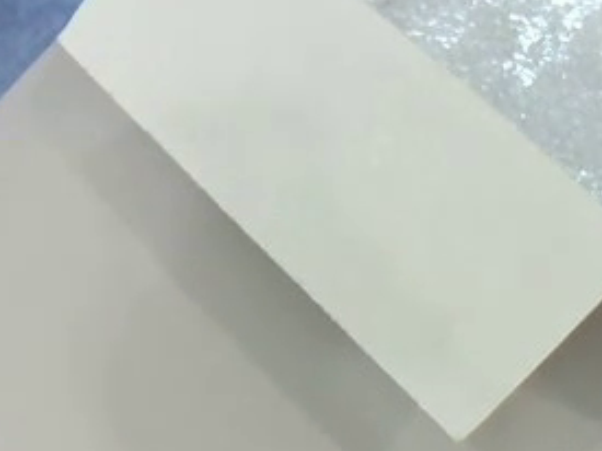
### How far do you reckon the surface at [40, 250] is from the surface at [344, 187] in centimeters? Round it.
23

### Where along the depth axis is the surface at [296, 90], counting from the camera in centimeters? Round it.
40

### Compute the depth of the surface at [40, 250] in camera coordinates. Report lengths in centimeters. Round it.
50

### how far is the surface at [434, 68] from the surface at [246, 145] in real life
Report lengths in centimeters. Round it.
11

